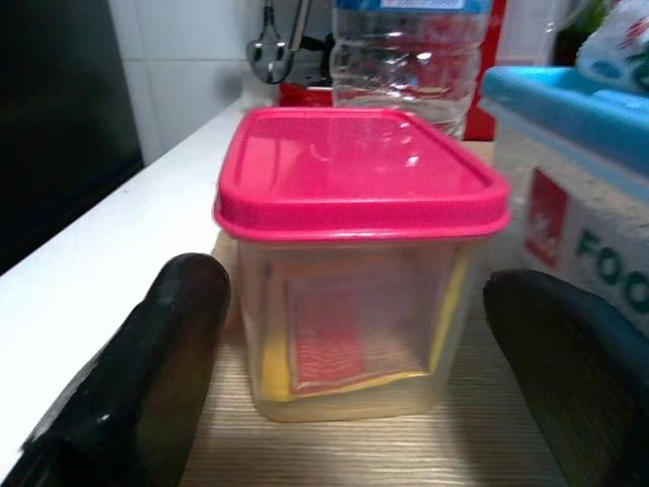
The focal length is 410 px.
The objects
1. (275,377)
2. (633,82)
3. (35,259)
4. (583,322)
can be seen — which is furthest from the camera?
(35,259)

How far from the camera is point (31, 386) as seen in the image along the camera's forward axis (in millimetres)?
124

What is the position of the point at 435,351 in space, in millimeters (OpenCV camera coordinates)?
(25, 24, 93)

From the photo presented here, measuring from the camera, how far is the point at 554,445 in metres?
0.073

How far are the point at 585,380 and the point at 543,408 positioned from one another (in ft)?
0.048

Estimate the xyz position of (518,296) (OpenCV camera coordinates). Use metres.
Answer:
(0.042, 0.011, 0.090)

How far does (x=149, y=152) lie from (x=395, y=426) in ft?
1.964

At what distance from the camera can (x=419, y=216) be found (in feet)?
0.244

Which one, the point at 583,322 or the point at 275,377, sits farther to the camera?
the point at 275,377

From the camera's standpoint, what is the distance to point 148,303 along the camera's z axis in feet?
0.240

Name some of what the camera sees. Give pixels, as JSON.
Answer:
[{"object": "pink-lidded tub", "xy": [359, 255]}]

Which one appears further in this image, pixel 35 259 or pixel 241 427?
pixel 35 259

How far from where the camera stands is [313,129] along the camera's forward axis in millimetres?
129

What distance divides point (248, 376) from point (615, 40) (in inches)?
5.85

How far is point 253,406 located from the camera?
103 mm

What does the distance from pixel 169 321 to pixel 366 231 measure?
0.122 feet

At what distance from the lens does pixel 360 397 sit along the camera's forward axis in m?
0.097

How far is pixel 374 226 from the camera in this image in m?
0.074
